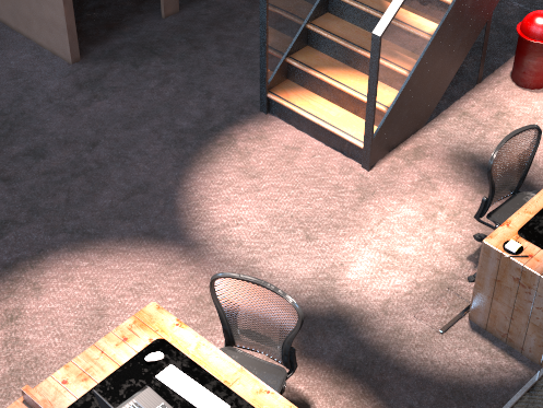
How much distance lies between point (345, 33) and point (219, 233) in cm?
213

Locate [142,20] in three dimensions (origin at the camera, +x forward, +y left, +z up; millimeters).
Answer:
(9492, 1259, 1796)

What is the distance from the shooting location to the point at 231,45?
918 centimetres

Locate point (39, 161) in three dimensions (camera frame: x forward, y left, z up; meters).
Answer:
(7.88, 1.84, 0.35)

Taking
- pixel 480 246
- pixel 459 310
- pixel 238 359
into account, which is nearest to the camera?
pixel 238 359

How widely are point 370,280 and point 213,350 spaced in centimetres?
175

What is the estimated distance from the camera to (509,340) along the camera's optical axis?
6.42m

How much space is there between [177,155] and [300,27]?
1.53m

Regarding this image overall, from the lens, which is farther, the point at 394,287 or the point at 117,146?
the point at 117,146

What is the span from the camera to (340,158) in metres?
7.93

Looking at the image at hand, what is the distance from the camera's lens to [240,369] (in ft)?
17.7

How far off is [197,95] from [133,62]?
80 centimetres

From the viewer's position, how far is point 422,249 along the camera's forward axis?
23.4 ft

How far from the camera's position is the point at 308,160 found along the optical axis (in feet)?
25.9

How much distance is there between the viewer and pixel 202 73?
881cm

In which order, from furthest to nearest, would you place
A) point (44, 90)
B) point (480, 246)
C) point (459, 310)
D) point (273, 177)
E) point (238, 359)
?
point (44, 90) → point (273, 177) → point (480, 246) → point (459, 310) → point (238, 359)

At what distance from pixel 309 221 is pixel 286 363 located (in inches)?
72.7

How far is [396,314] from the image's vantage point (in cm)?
665

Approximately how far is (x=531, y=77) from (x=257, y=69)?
2505 mm

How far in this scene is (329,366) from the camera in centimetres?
634

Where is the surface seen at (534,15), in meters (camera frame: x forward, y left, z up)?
(8.32, -2.32, 1.66)

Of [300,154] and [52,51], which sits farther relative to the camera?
[52,51]

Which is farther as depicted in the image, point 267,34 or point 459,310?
point 267,34
